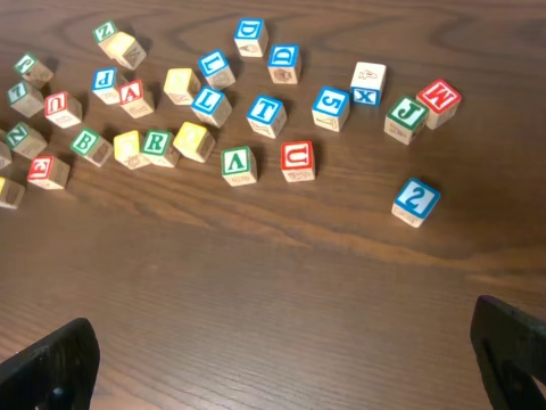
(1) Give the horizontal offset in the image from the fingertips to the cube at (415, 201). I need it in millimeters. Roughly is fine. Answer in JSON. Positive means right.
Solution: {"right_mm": 125}
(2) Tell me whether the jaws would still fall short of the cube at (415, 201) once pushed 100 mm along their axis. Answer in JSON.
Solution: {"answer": true}
